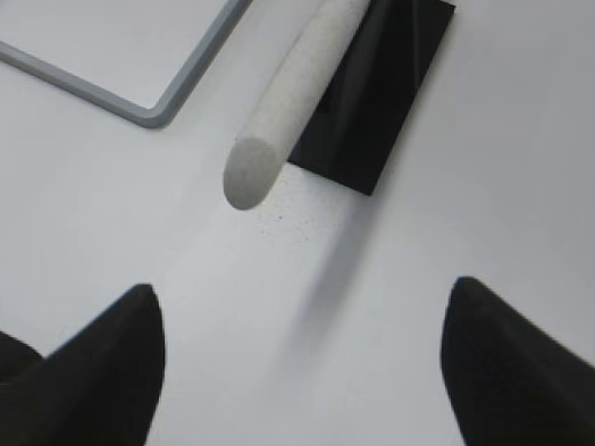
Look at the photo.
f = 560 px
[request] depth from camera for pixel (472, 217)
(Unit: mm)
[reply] 339 mm.
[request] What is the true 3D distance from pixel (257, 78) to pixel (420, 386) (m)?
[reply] 0.216 m.
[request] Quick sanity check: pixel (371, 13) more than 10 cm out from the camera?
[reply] Yes.
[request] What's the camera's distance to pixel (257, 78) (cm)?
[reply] 36.7 cm.
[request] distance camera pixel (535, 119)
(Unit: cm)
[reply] 36.1 cm.
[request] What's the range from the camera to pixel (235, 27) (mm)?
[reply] 379 mm.
